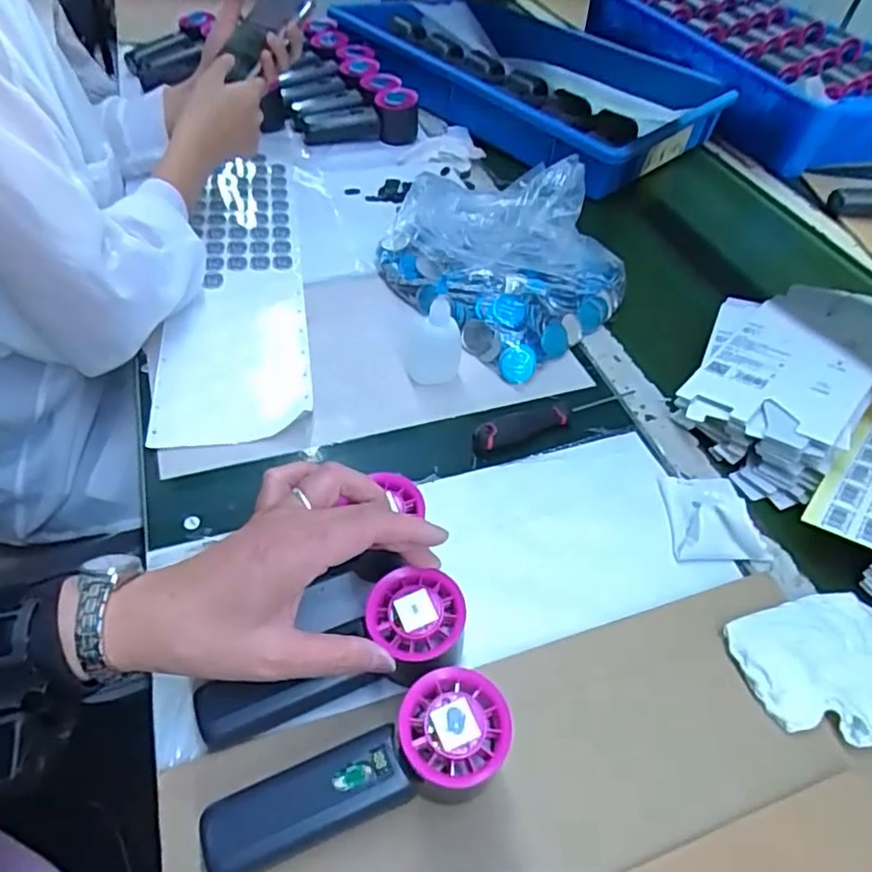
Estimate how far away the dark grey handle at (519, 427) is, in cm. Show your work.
Endpoints: (472, 443), (566, 412)
Real size ≈ 8.2 cm
Apparent size = √((566 - 472)² + (443 - 412)²) = 99 px
Focal length ≈ 630 px
Distance = focal length · real size / apparent size = 630 · 8.2 / 99 = 52.2 cm
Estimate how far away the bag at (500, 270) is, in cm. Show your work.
Endpoints: (377, 270), (625, 270)
Real size ≈ 25.3 cm
Apparent size = 625 - 377 = 248 px
Distance = focal length · real size / apparent size = 630 · 25.3 / 248 = 64.3 cm
